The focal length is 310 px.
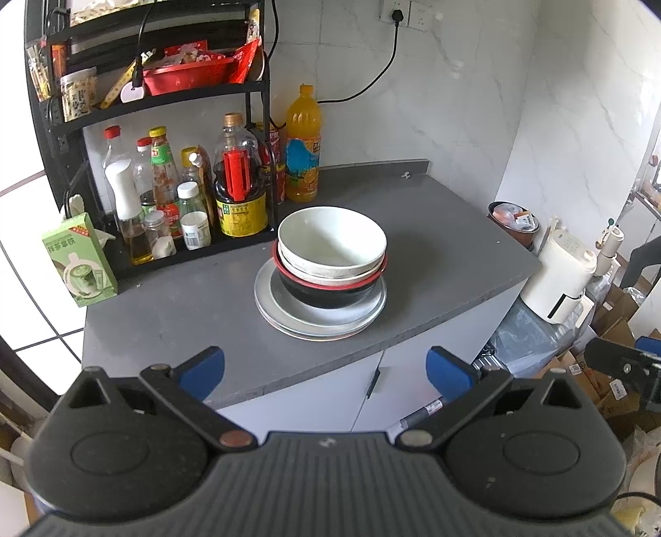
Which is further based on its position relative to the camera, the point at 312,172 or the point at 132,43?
the point at 312,172

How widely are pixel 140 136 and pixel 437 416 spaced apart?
0.711 metres

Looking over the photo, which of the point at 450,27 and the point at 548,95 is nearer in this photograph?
the point at 450,27

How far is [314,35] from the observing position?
558 mm

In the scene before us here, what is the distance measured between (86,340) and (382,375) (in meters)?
0.566

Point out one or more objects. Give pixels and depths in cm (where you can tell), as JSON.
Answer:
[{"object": "grey bench", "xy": [434, 264], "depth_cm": 61.0}, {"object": "condiment rack", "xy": [165, 103]}]

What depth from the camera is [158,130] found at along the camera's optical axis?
44.3cm

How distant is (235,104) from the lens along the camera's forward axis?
592 mm

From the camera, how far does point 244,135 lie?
0.505 m

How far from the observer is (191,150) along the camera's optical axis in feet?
1.678

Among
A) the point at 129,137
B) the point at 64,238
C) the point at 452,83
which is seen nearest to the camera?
the point at 64,238

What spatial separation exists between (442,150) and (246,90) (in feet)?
2.547

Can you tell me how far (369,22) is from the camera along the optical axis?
57.5cm

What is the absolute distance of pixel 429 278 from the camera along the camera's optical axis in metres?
0.580

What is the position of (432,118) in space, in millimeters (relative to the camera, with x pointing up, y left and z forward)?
(501, -342, 863)

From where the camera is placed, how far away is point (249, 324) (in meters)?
0.467

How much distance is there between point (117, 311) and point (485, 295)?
0.703 meters

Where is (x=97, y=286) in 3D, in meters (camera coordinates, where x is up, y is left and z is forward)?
(-0.024, 0.417, 0.444)
